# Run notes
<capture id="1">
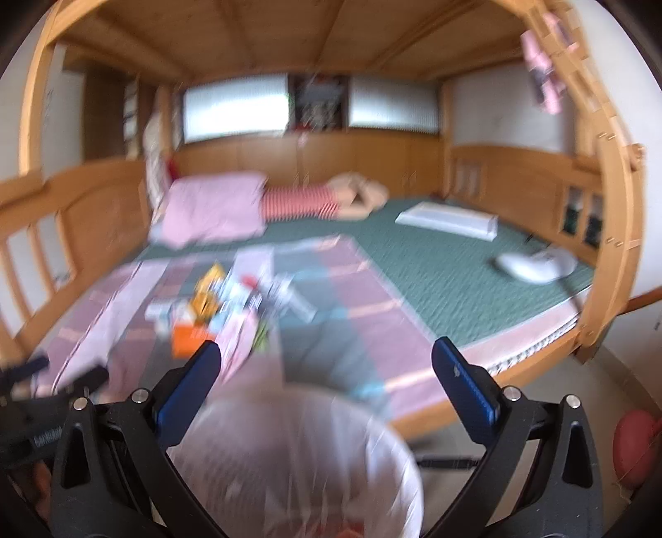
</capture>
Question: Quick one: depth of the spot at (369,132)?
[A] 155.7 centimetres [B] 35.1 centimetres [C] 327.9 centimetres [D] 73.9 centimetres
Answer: A

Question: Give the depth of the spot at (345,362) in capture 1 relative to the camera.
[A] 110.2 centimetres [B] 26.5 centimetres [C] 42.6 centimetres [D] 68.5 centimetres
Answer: C

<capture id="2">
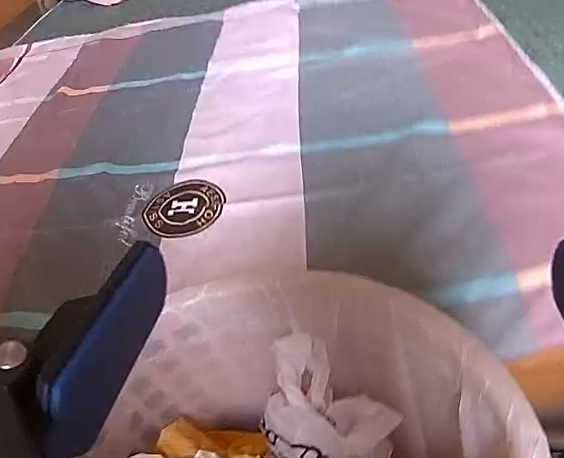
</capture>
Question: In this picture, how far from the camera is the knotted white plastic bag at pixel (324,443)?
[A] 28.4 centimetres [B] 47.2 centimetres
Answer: A

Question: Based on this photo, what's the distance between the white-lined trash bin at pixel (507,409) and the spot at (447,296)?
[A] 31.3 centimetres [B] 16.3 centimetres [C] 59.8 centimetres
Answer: B

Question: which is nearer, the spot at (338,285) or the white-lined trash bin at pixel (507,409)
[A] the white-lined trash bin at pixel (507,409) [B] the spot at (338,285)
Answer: A

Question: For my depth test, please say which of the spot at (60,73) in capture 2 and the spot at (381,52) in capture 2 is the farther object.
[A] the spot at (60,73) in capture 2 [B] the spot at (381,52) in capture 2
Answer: A

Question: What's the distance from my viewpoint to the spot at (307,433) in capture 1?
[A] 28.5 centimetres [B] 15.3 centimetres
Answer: A

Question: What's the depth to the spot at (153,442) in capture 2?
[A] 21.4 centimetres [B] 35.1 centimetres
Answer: B

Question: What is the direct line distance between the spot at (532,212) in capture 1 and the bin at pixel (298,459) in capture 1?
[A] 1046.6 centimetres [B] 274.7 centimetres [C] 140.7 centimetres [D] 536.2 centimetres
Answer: C

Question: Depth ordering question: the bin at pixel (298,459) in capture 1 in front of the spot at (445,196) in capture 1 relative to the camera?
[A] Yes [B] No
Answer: A

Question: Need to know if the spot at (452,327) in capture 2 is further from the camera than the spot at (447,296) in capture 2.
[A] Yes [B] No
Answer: B

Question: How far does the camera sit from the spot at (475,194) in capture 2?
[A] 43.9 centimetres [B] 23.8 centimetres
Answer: A

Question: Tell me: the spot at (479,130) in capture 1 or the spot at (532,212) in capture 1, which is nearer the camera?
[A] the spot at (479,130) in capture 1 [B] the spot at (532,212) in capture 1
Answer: B

